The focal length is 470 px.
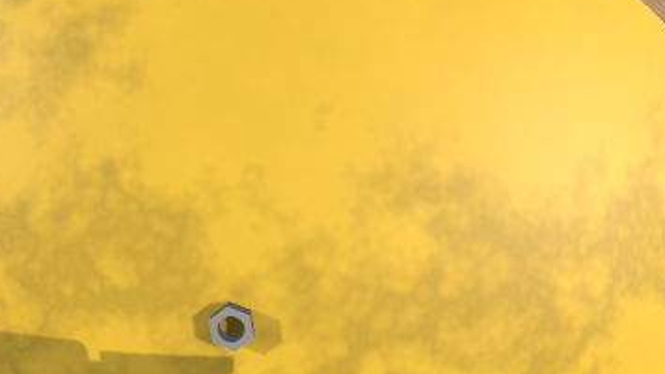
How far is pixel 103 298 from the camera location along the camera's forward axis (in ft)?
0.672

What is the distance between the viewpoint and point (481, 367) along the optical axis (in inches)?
9.05

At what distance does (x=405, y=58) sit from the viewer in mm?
224

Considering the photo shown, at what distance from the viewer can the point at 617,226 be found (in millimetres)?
241

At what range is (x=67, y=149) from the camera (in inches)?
7.97

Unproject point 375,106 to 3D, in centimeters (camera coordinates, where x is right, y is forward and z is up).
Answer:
(2.1, 22.2, 3.8)

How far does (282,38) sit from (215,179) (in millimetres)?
75

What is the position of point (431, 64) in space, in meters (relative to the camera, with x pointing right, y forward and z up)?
(0.050, 0.226, 0.060)

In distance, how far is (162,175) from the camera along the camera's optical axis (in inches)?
8.22

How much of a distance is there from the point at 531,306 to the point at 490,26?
14.7 centimetres

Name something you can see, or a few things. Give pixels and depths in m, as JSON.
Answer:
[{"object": "nut", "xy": [226, 337], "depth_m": 0.207}]

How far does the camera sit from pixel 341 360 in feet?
0.722

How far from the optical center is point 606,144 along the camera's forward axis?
0.787 ft
